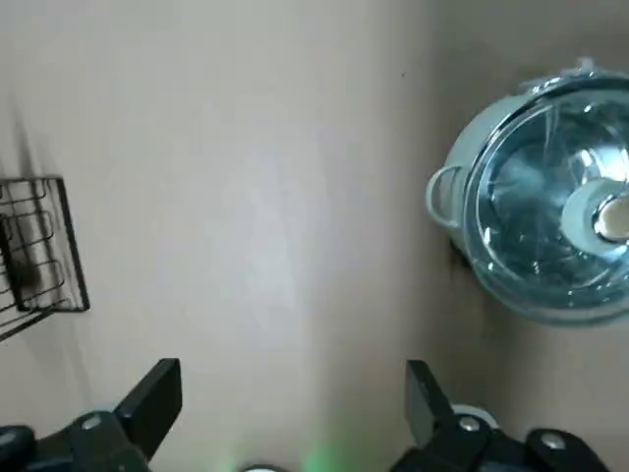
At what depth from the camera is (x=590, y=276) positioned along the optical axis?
44.2 centimetres

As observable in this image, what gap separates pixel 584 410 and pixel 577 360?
8.8 cm

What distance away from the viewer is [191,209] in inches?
23.06

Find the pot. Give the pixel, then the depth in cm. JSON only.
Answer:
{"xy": [546, 241], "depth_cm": 47.2}

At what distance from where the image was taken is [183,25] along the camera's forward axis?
1.712 ft

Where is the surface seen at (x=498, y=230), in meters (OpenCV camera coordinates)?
(0.232, -0.014, 0.482)

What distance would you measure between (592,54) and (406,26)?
0.230 meters

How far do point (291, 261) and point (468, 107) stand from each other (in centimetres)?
32.7

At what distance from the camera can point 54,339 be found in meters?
0.682

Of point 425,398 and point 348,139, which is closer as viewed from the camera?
point 425,398

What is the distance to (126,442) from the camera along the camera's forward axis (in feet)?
0.274

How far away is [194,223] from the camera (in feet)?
1.938

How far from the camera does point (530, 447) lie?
0.091m

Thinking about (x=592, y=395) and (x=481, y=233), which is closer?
(x=481, y=233)

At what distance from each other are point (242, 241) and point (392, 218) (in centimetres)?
22.9

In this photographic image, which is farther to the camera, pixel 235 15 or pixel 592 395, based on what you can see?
pixel 592 395

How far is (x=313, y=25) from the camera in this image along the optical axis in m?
0.501

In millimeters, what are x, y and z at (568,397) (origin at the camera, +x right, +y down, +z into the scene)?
(388, 241, 581)
